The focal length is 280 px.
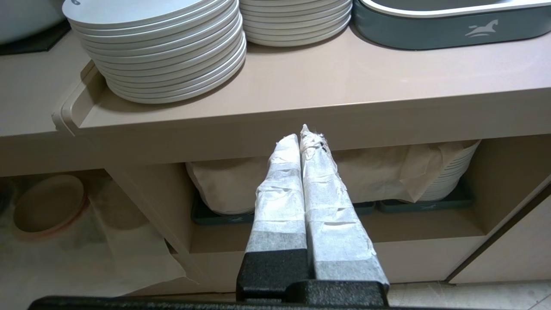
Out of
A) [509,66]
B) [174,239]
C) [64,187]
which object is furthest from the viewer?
[64,187]

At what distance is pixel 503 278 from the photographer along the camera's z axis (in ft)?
3.177

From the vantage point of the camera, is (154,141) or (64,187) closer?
(154,141)

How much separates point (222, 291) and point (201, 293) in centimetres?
8.5

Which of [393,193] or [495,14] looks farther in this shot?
[393,193]

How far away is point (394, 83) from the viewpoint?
39.7 centimetres

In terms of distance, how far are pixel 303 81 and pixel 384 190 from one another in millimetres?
416

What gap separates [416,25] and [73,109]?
524 millimetres

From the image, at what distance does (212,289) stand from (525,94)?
995 millimetres

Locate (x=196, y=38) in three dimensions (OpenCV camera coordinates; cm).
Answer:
(-10.3, -15.0, 35.5)

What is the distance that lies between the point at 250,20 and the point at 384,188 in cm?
49.9

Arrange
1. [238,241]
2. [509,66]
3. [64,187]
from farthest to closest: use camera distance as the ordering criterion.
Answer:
[64,187]
[238,241]
[509,66]

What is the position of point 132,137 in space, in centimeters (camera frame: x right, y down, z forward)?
(-21.4, -2.6, 41.0)

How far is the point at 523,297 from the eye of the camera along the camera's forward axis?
0.953m

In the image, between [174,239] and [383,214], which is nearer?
[174,239]

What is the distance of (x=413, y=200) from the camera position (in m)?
0.680

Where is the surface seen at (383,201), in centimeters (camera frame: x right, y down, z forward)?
(29.9, 13.1, 76.6)

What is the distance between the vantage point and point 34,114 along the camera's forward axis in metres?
0.424

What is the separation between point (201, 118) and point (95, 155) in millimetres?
203

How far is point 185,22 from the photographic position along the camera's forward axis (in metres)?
0.336

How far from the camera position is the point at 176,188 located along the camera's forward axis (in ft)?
2.344

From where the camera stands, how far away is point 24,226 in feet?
2.537

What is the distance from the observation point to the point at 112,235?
2.444 feet
